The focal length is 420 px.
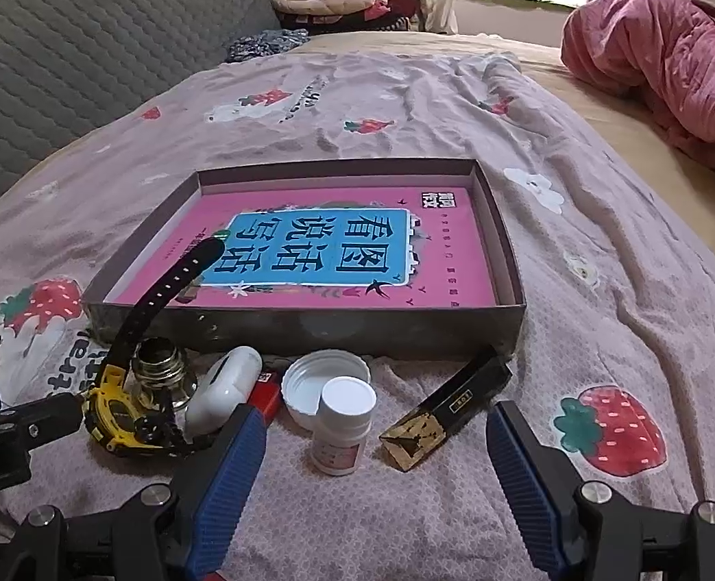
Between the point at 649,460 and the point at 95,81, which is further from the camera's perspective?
the point at 95,81

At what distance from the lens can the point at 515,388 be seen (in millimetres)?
226

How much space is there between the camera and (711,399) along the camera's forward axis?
0.194 m

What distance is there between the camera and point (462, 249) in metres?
0.322

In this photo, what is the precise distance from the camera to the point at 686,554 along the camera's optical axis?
0.169 ft

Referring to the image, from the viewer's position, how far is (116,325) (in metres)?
0.265

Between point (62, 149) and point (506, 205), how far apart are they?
832mm

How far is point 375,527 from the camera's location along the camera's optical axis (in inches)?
6.72

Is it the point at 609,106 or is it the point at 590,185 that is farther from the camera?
the point at 609,106

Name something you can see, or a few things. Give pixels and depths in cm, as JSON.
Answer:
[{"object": "black-and-gold packet", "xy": [443, 410], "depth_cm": 20.8}, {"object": "white bottle", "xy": [341, 423], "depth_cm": 17.8}, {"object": "bedsheet", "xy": [382, 542], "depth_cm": 16.5}, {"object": "bright pink book", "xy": [429, 274], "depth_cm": 30.0}, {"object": "white earbud case", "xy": [225, 390], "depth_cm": 21.1}, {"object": "yellow-and-black watch", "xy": [123, 418], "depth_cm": 21.2}]

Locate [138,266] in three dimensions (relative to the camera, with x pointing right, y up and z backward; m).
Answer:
(-0.193, 0.021, -0.334)

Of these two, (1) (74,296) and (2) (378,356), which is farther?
(1) (74,296)

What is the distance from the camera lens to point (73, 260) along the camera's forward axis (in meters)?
0.371

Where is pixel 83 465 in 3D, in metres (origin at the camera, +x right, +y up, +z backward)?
(-0.168, -0.104, -0.200)

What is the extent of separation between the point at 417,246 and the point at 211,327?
0.170 metres

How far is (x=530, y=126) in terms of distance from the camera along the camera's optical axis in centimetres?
54.5

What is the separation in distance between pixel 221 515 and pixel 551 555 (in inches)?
2.73

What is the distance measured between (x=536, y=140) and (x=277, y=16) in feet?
5.702
